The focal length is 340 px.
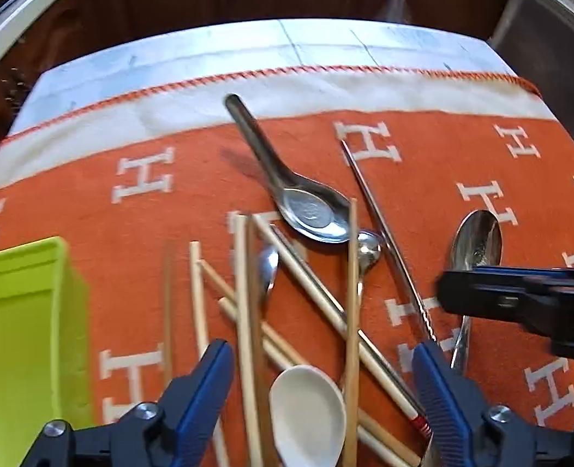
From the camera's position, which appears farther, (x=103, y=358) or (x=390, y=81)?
(x=390, y=81)

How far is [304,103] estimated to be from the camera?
0.28 m

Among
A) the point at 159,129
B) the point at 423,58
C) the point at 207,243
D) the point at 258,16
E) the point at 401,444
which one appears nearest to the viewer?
the point at 401,444

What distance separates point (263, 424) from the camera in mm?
143

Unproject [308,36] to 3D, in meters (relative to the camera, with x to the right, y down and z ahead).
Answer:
(0.020, -0.236, 0.352)

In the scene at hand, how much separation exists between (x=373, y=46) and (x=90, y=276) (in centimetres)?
37.3

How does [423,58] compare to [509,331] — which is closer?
[509,331]

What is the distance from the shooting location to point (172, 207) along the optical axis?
0.722 ft

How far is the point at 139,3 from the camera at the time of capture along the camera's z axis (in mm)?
606

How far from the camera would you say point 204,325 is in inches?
7.00

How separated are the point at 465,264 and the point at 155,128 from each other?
0.846ft

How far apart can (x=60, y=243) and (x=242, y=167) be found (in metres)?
0.14

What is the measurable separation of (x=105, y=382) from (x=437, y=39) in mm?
529

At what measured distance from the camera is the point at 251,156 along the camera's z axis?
0.24 meters

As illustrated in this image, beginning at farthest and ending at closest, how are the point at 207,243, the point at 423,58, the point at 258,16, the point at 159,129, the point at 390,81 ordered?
the point at 258,16 > the point at 423,58 > the point at 390,81 > the point at 159,129 > the point at 207,243

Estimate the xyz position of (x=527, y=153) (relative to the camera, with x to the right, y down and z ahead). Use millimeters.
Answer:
(238, -87, 268)

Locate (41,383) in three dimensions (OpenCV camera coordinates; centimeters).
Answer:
(-15.9, 8.8, 15.4)

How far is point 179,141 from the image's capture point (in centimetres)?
25.0

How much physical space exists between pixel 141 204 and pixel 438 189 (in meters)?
0.22

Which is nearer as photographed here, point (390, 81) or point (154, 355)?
point (154, 355)

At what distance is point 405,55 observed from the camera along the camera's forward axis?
34.3cm

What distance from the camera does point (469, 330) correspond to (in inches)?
6.89

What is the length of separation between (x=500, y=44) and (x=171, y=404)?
3.631ft
